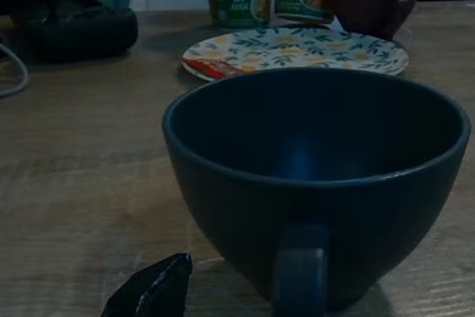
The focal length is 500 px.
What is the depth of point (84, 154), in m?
0.29
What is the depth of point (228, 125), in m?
0.20
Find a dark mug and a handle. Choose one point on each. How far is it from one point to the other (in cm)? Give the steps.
Dark mug: pixel (315, 172), depth ≈ 21.2 cm
Handle: pixel (300, 261), depth ≈ 11.8 cm
Gap across the image ≈ 2.9 cm
Depth gap = 21.2 - 11.8 = 9.4 cm
Straight-line distance = √(gap across the image² + depth gap²) = √(2.9² + 9.4²) = 9.8 cm
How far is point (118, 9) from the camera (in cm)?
46.3
